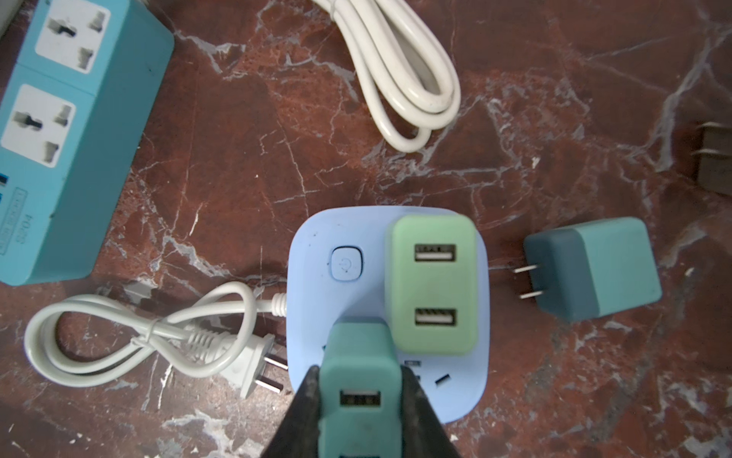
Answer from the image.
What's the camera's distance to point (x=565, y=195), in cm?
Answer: 15.0 centimeters
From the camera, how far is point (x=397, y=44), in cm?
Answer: 13.0 centimeters
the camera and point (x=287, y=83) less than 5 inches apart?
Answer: no
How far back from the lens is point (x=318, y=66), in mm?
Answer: 160 millimeters
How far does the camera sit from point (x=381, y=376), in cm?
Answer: 7.8 centimeters
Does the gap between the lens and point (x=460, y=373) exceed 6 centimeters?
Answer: yes
